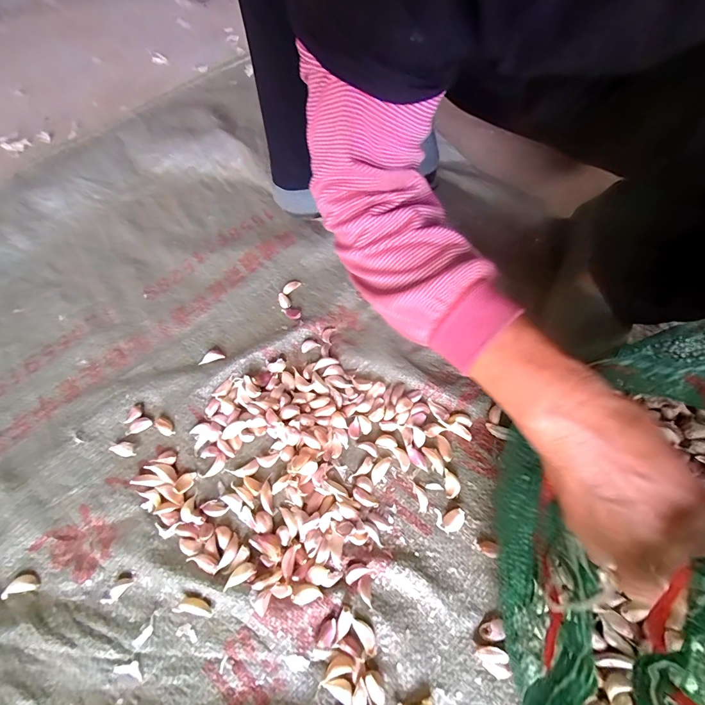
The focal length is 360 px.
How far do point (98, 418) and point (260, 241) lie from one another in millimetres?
276

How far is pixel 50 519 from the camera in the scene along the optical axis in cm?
33.1

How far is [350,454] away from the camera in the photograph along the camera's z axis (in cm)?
35.9

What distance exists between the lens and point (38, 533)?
1.066ft

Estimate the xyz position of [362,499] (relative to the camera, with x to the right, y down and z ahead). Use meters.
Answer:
(0.009, 0.133, 0.327)

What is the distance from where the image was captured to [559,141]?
0.42 meters

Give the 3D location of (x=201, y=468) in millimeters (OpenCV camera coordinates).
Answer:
(-147, 114, 352)

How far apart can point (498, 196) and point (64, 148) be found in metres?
0.69

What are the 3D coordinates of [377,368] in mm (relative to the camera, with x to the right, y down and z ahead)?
(27, 17, 391)

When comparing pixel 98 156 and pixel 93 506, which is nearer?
pixel 93 506

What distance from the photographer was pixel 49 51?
787 millimetres

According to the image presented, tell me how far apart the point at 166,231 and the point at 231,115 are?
23.4 cm

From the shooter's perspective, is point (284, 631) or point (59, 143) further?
point (59, 143)

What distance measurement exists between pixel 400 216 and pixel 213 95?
572 mm

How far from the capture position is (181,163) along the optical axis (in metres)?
0.54

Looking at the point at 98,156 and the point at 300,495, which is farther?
the point at 98,156

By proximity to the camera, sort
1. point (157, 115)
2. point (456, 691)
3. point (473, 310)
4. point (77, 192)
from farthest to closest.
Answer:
1. point (157, 115)
2. point (77, 192)
3. point (456, 691)
4. point (473, 310)

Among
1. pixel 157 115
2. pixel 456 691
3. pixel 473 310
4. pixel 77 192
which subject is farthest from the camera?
pixel 157 115

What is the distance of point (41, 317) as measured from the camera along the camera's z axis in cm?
43.5

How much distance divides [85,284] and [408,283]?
432 mm

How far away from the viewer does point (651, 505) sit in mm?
205

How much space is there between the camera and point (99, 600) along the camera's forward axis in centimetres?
30.8

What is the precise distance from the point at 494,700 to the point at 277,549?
200 millimetres
